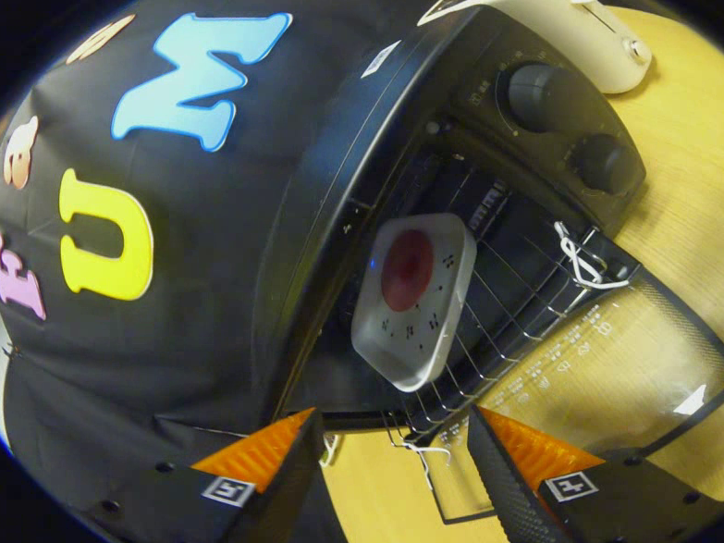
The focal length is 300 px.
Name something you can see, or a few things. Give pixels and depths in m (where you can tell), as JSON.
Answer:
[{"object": "toaster", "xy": [576, 21]}, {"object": "plate", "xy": [414, 299], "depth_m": 0.248}, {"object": "open door", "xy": [631, 368], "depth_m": 0.121}, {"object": "rack", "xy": [511, 313], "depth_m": 0.203}, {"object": "oven", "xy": [391, 137], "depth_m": 0.096}]

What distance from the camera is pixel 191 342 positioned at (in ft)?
1.944

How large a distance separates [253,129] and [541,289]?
53.2 cm

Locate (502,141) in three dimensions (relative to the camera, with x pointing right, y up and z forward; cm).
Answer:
(5.7, 6.4, 10.4)

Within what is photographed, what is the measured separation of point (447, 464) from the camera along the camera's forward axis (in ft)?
0.721

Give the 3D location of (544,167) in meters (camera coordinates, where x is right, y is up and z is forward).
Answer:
(0.083, 0.058, 0.113)

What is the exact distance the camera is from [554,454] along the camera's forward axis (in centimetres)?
7.2

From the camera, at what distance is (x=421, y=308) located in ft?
0.775

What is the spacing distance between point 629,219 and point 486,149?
0.497ft

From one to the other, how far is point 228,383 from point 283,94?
2.392ft

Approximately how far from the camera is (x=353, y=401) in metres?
0.261

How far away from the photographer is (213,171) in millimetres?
476

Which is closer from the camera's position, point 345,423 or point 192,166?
point 345,423

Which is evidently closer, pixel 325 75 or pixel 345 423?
pixel 345 423

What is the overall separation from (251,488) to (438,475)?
248mm

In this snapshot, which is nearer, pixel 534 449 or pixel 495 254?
pixel 534 449

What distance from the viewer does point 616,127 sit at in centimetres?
9.4

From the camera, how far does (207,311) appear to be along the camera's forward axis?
1.896 feet
